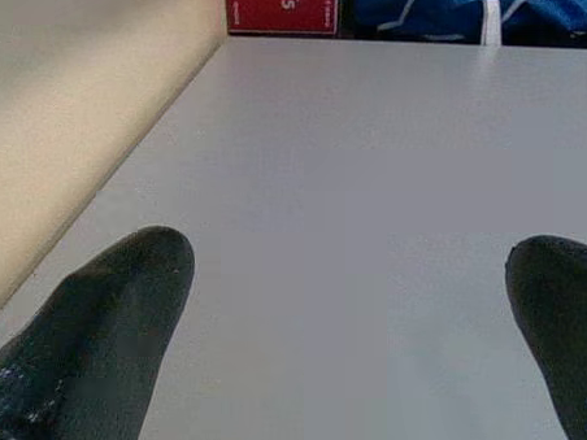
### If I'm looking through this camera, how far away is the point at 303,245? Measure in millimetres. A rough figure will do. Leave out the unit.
308

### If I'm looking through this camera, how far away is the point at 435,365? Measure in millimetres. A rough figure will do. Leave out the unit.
229

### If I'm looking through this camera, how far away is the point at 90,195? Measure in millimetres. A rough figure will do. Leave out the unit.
376

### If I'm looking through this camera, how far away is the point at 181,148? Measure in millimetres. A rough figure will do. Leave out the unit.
423

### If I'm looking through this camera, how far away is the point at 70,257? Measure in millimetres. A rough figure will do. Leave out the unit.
301

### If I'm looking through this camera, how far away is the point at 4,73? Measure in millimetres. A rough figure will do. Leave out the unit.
276

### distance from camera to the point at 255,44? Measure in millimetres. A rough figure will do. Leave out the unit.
669

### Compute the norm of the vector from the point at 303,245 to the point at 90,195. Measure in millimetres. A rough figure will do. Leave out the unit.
167

